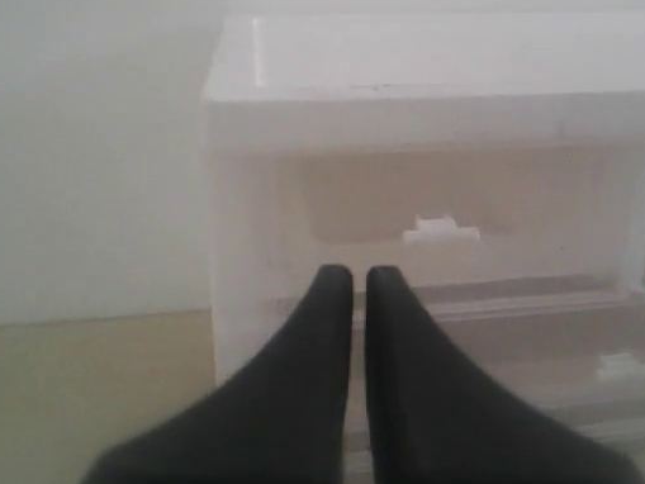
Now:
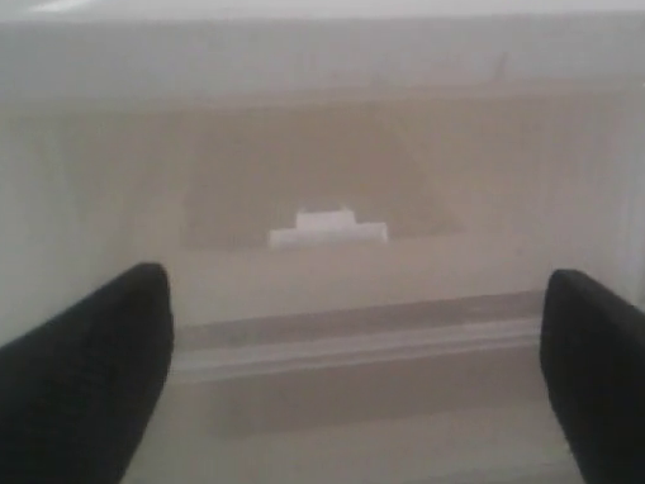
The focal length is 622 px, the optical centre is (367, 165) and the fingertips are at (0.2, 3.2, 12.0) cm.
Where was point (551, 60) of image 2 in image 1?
[593, 123]
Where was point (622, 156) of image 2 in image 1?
[633, 184]
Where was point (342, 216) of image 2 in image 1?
[447, 222]
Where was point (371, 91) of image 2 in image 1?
[478, 143]
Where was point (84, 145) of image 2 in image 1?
[284, 171]
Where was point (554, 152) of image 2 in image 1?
[586, 180]
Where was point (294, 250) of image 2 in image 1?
[419, 245]
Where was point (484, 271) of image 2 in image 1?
[537, 261]
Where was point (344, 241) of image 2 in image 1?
[451, 239]
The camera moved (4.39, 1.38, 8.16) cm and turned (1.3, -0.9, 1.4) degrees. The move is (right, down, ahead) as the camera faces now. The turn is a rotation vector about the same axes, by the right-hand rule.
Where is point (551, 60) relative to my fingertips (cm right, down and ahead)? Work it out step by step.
Match in image 1: (593, 123)
Lens distortion: small
Corrected for the turn = (593, 123) rotated by (-1.3, 0.9, -1.4) degrees = (603, 131)
Parallax in y = 131 - 60 = 71 px
Pixels from centre = 131 - 165 = -34 px
Depth = (focal length · move down - pixels from centre · move ahead) / parallax = (622 · 1.38 - (-34) · 8.16) / 71 = (858.36 - (-277.44)) / 71 = 1135.8 / 71 = 16.0 cm
Right of the camera = (x - centre x) · depth / focal length = (551 - 367) · 16.0 / 622 = 4.7 cm
Down from the camera = (y - centre y) · depth / focal length = (60 - 165) · 16.0 / 622 = -2.7 cm
From the fingertips = (right, down, depth) - fingertips = (4.7, -2.7, 16.0) - (0.2, 3.2, 12.0) = (4.5, -5.9, 4.0) cm
Would closing now pinch that exact spot? no
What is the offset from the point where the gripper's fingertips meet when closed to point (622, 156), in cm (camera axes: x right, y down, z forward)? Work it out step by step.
Match in image 1: (633, 184)
Lens distortion: small
Corrected for the turn = (633, 184) rotated by (-1.3, 0.9, -1.4) degrees = (645, 192)
Parallax in y = 192 - 156 = 36 px
Pixels from centre = 192 - 165 = 27 px
Depth = (focal length · move down - pixels from centre · move ahead) / parallax = (622 · 1.38 - 27 · 8.16) / 36 = (858.36 - 220.32) / 36 = 638.04 / 36 = 17.7 cm
Right of the camera = (x - centre x) · depth / focal length = (622 - 367) · 17.7 / 622 = 7.3 cm
Down from the camera = (y - centre y) · depth / focal length = (156 - 165) · 17.7 / 622 = -0.3 cm
From the fingertips = (right, down, depth) - fingertips = (7.3, -0.3, 17.7) - (0.2, 3.2, 12.0) = (7.1, -3.5, 5.7) cm
Would closing now pinch that exact spot? no
